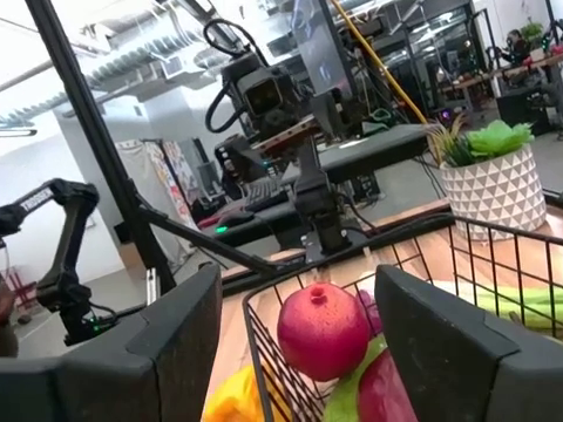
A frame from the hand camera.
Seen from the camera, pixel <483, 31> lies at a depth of 5.0m.
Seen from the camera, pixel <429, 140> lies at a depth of 1.0m.
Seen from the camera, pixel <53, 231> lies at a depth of 5.0m.
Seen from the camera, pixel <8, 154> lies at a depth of 5.1m.
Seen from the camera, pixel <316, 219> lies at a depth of 0.7m.
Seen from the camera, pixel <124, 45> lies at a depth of 4.9m.
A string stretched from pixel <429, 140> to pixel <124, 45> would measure 4.9m.
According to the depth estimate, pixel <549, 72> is 4.4m from the camera.
